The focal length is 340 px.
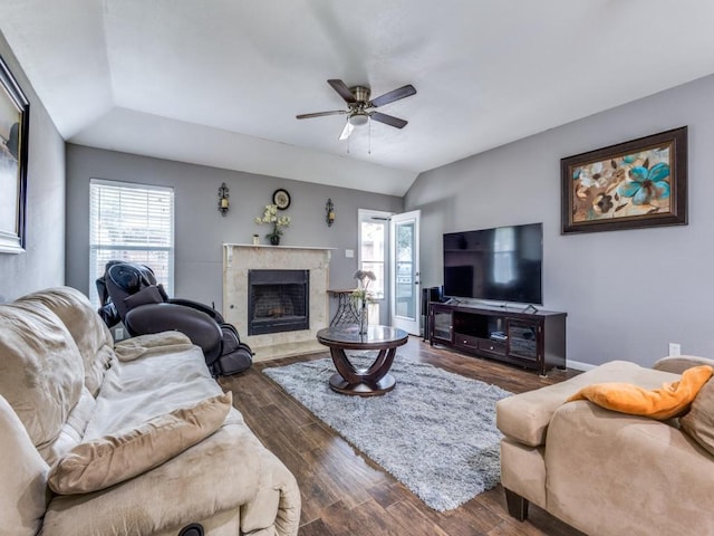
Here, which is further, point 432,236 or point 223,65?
point 432,236

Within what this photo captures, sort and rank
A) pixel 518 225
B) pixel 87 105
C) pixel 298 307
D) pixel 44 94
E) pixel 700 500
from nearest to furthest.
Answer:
pixel 700 500 → pixel 44 94 → pixel 87 105 → pixel 518 225 → pixel 298 307

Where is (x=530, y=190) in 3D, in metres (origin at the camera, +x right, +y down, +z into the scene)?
(2.13, -0.95, 4.20)

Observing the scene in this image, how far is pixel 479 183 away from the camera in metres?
4.83

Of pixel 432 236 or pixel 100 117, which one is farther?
pixel 432 236

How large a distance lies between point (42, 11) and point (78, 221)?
2.51 metres

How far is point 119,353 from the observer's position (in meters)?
2.37

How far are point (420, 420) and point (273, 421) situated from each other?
1.06 m

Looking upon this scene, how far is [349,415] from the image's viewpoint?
8.27 ft

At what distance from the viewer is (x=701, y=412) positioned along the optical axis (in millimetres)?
1060

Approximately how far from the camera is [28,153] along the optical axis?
2.31 m

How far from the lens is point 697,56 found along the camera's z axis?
2650 millimetres

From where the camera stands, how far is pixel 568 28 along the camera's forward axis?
2326 mm

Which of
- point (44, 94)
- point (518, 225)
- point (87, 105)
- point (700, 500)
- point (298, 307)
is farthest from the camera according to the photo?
point (298, 307)

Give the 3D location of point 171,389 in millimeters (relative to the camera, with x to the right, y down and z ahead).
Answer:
(-945, 616, 1739)

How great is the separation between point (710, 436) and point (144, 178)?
5.09m

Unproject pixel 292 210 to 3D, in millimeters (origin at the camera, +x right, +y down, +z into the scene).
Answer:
(-987, -884, 5262)

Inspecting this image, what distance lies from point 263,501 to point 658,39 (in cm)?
367

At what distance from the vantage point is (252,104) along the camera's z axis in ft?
11.3

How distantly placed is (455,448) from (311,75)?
302 cm

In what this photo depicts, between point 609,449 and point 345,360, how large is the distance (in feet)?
6.86

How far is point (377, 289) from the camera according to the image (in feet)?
20.4
